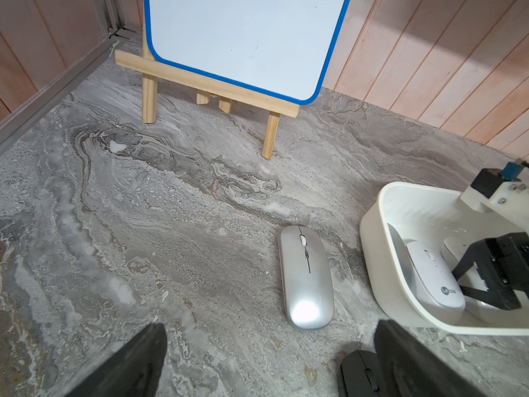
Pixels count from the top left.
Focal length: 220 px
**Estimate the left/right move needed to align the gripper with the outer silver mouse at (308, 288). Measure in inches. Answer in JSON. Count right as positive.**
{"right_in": 1.5}

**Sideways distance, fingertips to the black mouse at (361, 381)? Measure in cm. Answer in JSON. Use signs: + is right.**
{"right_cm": 8.3}

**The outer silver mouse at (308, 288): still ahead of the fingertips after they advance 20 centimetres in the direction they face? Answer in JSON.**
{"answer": false}

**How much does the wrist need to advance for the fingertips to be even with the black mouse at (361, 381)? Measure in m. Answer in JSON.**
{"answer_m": 0.050}

